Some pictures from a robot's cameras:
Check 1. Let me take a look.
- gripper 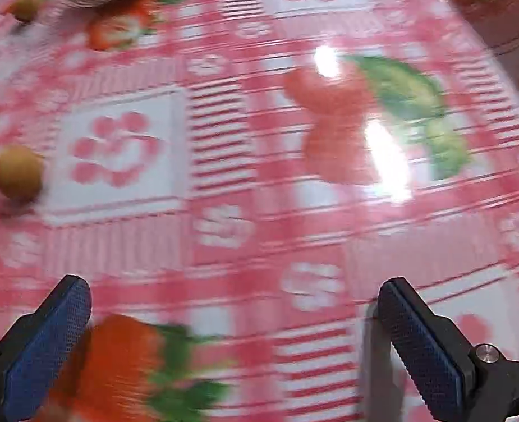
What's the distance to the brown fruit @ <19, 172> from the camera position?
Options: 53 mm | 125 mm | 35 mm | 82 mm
125 mm

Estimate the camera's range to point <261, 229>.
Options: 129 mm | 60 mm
129 mm

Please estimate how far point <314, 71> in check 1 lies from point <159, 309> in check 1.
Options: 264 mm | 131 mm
131 mm

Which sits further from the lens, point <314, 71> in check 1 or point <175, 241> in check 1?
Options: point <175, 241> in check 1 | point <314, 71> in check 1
point <314, 71> in check 1

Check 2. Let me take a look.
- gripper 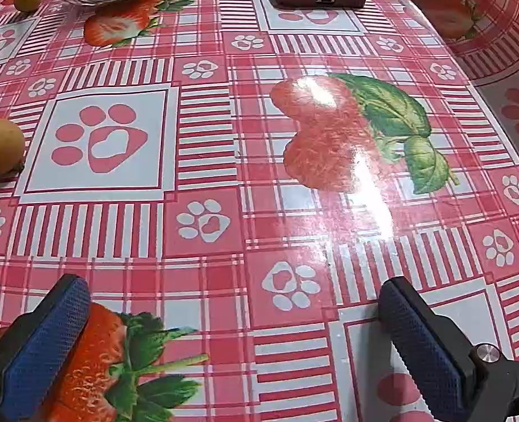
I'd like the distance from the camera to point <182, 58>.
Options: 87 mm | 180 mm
180 mm

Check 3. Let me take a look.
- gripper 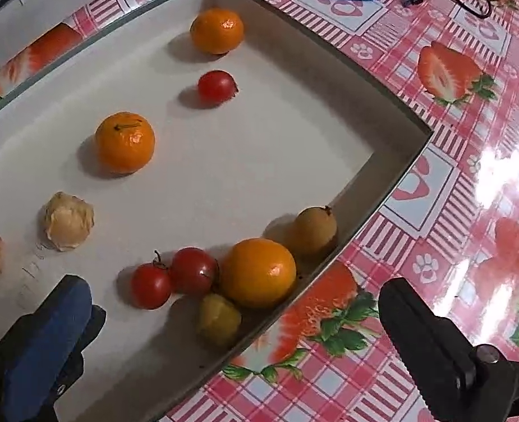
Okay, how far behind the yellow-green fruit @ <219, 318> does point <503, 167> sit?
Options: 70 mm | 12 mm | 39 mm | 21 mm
70 mm

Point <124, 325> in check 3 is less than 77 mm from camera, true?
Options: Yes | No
No

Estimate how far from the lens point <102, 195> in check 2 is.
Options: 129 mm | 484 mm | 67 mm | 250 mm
129 mm

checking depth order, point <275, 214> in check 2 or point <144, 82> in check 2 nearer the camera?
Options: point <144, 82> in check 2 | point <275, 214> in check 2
point <275, 214> in check 2

